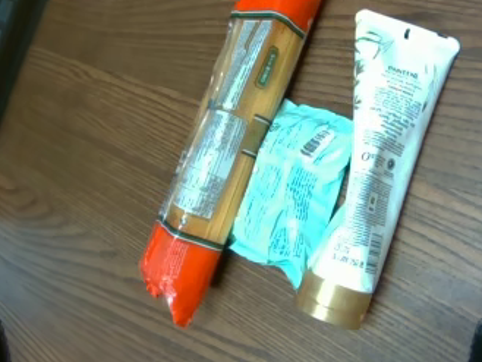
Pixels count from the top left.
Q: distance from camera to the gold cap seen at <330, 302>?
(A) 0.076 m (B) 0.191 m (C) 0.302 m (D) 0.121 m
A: C
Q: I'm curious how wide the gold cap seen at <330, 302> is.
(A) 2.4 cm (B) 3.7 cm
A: A
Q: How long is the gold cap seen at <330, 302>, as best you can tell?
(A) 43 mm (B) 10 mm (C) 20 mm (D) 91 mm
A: A
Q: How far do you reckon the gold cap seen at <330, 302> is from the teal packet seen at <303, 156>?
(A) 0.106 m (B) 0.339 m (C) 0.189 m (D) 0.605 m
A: A
